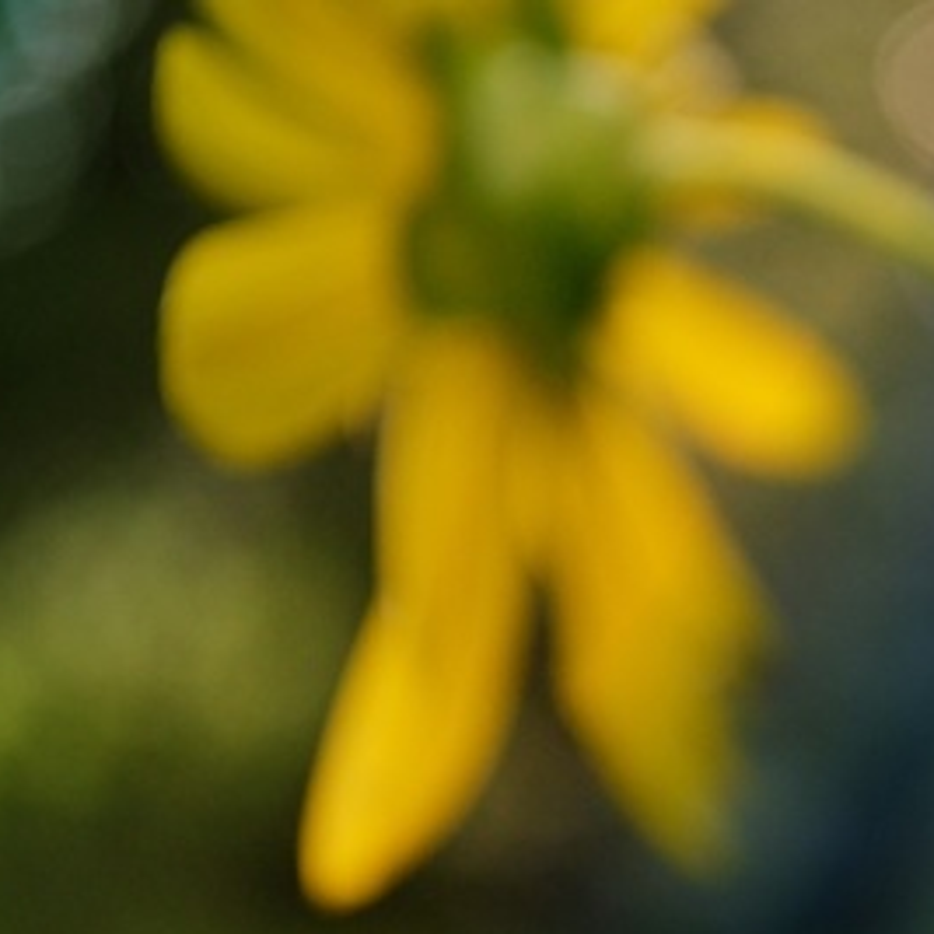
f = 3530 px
**Question:** How wide does the flower center measure in cm?
**Answer:** 1.2 cm.

**Question:** How far from the camera would you say the yellow petal located at (421, 638) is in cm?
**Answer:** 20.3 cm.

**Question:** How wide is the yellow petal located at (421, 638) where the fingers would close on it in cm?
**Answer:** 0.9 cm.

**Question:** Looking at this photo, what's the depth of the plant stem located at (841, 201) in cm?
**Answer:** 20.0 cm.

**Question:** Estimate the camera's range to the flower center. I need it in cm.
**Answer:** 20.4 cm.

**Question:** What's the overall length of the flower center in cm?
**Answer:** 1.8 cm.

